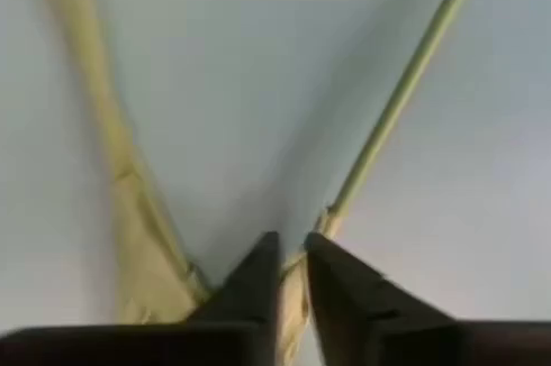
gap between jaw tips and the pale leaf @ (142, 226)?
Estimated at 6.4 centimetres.
